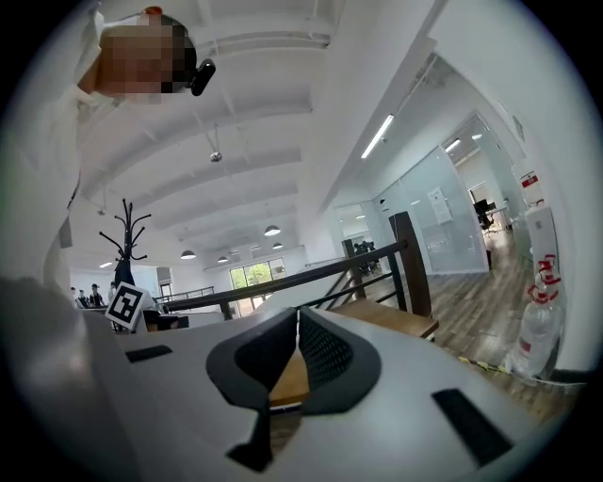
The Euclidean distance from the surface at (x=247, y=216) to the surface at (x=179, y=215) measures 7.8 feet.
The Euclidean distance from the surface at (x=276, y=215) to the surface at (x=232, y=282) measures 11.5 feet.
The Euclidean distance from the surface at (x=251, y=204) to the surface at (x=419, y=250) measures 15.2 feet.
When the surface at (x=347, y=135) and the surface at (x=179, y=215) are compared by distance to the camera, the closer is the surface at (x=347, y=135).
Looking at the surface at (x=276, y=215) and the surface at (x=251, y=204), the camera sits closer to the surface at (x=251, y=204).
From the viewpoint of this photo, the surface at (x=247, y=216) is 17.2 feet away.
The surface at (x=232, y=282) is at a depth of 18.6 feet.
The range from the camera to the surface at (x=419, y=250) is 3.8 feet.
